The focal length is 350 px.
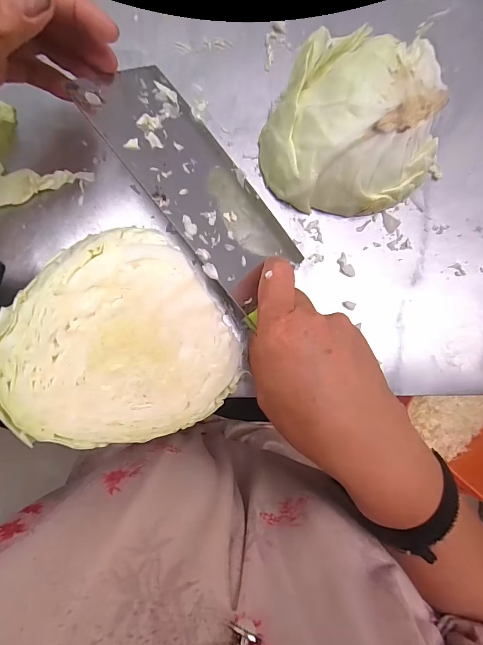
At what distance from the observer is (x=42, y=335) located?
180mm

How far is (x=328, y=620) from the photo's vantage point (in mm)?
174

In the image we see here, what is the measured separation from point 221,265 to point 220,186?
0.066 metres

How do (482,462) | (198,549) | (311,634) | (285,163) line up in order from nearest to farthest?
(311,634) → (198,549) → (285,163) → (482,462)

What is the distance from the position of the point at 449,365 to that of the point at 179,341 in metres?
0.218

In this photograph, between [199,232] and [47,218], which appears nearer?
[199,232]

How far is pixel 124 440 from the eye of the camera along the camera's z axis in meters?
0.214

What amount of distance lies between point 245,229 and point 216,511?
189 millimetres

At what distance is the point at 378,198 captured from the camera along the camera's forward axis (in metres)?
0.266

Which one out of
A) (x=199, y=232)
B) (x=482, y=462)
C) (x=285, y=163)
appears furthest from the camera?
(x=482, y=462)

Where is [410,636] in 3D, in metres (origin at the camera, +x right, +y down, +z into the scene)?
(0.082, 0.153, 0.173)

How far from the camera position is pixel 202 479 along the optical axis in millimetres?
249

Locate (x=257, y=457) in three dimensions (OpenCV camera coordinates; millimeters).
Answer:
(14, 122, 320)

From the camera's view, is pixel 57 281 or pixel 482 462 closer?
pixel 57 281

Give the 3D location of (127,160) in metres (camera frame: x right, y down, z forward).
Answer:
(-0.070, -0.100, 0.218)

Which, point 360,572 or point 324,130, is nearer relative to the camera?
point 360,572

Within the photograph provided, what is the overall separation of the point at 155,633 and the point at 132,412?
10.3 centimetres

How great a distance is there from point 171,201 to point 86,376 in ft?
0.391

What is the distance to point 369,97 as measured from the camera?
0.770 ft

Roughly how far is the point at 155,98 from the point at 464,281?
0.275 metres

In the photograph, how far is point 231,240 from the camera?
0.245 m

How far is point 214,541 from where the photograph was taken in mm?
198

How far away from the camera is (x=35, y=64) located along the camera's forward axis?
23.7 cm
